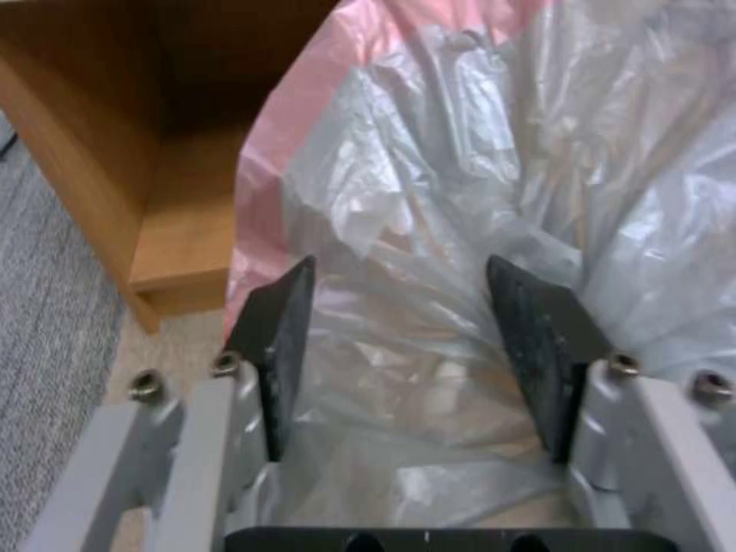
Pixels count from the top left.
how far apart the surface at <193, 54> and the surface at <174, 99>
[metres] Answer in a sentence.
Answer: Measured point to point, the surface at <193, 54> and the surface at <174, 99> are 0.057 metres apart.
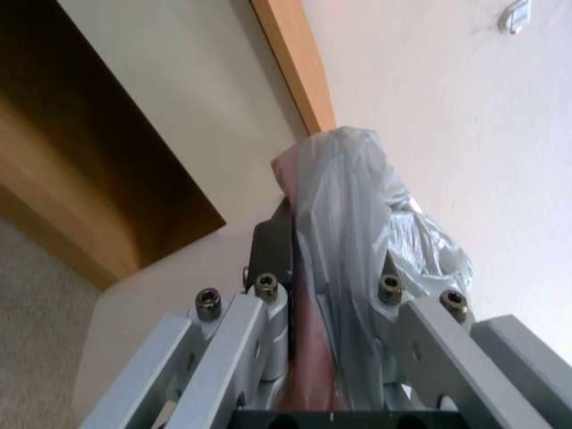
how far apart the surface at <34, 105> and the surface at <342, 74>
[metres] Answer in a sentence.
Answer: Measured point to point, the surface at <34, 105> and the surface at <342, 74> are 0.564 metres apart.
